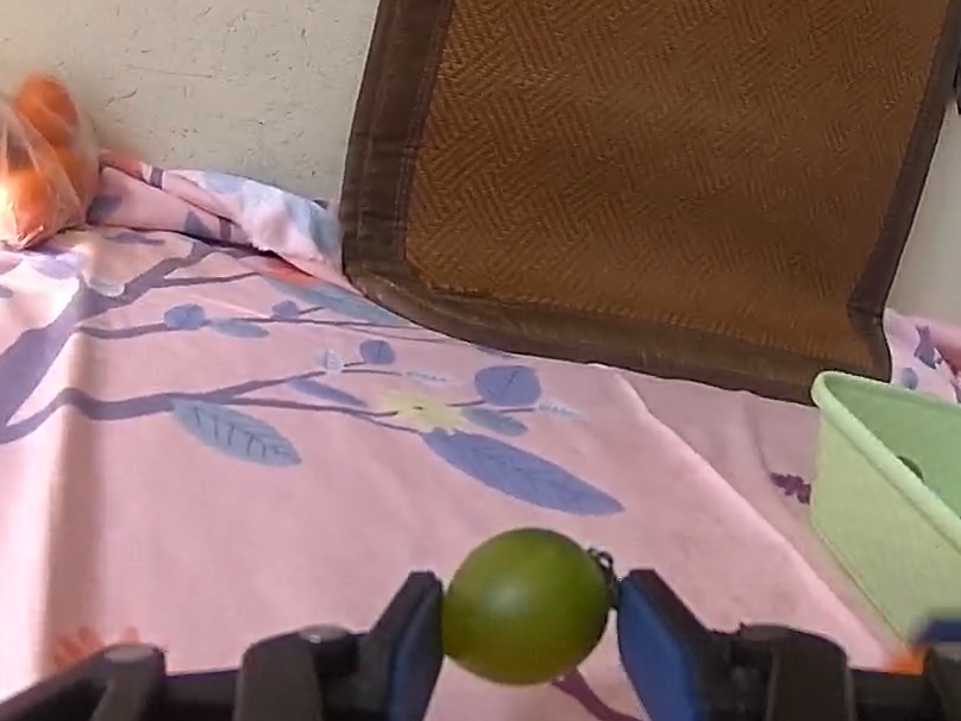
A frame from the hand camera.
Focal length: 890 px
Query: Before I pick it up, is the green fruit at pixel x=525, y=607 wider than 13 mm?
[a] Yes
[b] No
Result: a
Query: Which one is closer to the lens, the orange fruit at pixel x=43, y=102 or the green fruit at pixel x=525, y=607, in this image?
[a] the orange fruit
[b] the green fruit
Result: b
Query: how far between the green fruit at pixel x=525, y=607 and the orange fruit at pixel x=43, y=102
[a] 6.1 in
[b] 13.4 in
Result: b
